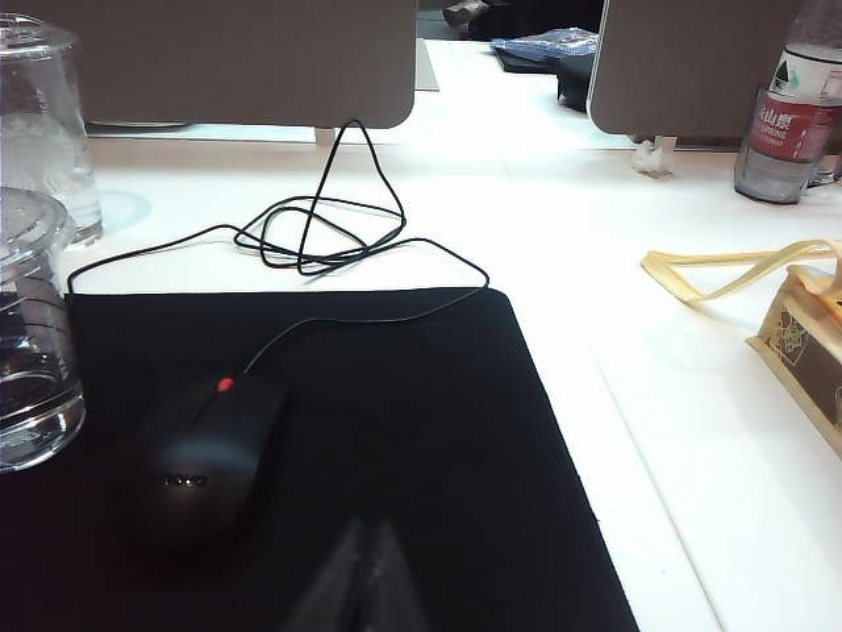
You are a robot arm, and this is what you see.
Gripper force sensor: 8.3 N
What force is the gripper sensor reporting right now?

The gripper force sensor is reporting 8.3 N.

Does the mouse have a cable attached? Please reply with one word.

Yes

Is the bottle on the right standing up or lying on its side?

The bottle is standing upright.

Looking at this frame, should the TCP go left to align with the bag located at (804,342)?

Nope

What is the remaining forward travel for the fingers to reach the point located at (32,342)? A rough figure will do. Don't use digits.

One hundred forty-four millimetres

Tell me how much farther the gripper must advance to line up with the bag located at (804,342). A rough figure will do. Don't use digits.

Two hundred nineteen millimetres

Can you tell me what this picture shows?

A white desk with a wired computer mouse on a dark pad, clear glass vessels on the left, a bottle with a red and white label on the right, and grey panels along the back.

